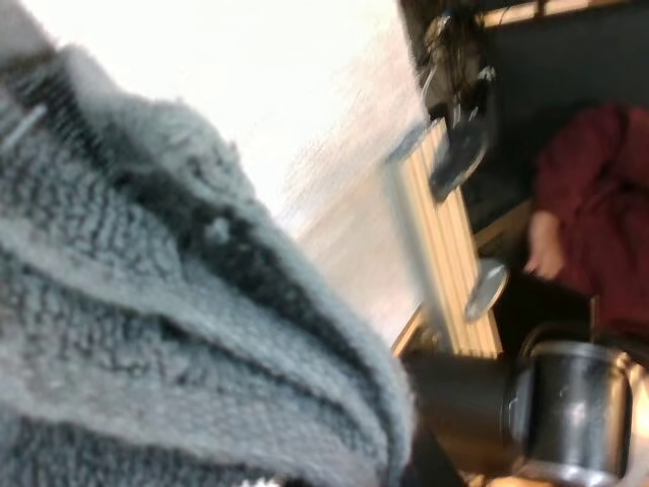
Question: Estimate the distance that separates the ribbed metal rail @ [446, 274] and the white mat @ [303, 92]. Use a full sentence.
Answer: The actual distance between the ribbed metal rail @ [446, 274] and the white mat @ [303, 92] is close to 8.0 inches.

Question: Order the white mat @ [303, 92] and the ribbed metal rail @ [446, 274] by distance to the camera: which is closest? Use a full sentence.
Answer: Between the white mat @ [303, 92] and the ribbed metal rail @ [446, 274], the one more in the foreground is the white mat.

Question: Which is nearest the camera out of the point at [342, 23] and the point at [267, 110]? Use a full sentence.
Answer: Checking the point at [342, 23] against the point at [267, 110], the one with less depth is the point at [267, 110].

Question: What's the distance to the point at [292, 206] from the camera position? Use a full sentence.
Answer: The camera depth at the point at [292, 206] is 13.1 inches.

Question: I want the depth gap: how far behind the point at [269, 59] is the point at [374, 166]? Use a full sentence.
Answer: Behind the point at [269, 59], at a greater camera distance, sits the point at [374, 166], by 3.7 inches.

